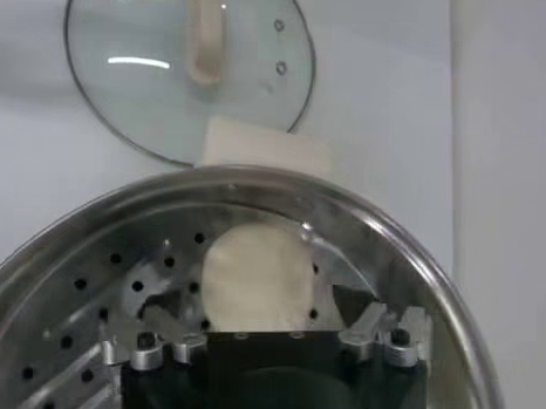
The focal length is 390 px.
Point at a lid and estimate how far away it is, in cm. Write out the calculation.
Location: (136, 53)
Opposite edges: (74, 74), (313, 74)
Size in pixels = 313 − 74 = 239 px
Physical size ≈ 27.4 cm
Distance from the camera = focal length × physical size / size in pixels = 390 × 27.4 / 239 = 44.7 cm
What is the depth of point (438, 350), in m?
0.24
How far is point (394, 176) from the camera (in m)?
0.49
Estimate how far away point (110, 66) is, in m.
0.41
